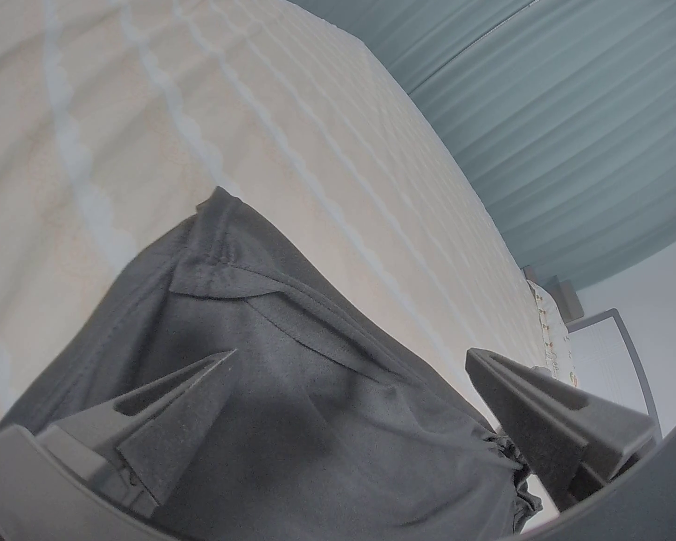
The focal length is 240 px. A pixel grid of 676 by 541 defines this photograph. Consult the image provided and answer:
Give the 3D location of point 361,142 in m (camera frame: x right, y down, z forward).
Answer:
(0.031, -0.171, 0.297)

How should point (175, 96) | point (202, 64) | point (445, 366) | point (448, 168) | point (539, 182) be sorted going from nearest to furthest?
1. point (175, 96)
2. point (202, 64)
3. point (445, 366)
4. point (448, 168)
5. point (539, 182)

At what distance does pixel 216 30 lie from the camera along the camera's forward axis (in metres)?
0.175

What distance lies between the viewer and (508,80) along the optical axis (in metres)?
0.801

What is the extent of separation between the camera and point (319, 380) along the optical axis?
0.130m

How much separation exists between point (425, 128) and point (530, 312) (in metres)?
0.834

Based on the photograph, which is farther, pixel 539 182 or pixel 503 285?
pixel 539 182

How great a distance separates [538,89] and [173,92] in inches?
58.41

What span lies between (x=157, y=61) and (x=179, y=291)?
0.601ft

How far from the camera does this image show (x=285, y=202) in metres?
0.171

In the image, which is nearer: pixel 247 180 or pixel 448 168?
pixel 247 180

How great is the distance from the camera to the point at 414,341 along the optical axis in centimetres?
21.3

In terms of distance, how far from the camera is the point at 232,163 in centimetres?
14.9

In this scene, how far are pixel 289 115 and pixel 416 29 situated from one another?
1315mm

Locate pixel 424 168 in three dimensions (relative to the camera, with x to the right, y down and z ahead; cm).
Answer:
(18.2, -21.4, 46.3)

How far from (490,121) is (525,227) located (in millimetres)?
662

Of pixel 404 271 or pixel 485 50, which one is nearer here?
pixel 404 271

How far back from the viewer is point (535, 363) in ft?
1.872

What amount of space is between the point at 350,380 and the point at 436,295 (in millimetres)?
177

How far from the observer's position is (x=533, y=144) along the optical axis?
3.023ft

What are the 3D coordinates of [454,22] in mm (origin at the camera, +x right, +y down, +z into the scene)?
(573, -1208, 731)

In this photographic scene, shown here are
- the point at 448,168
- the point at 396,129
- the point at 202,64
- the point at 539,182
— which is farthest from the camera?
the point at 539,182

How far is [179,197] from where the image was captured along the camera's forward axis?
11.7cm
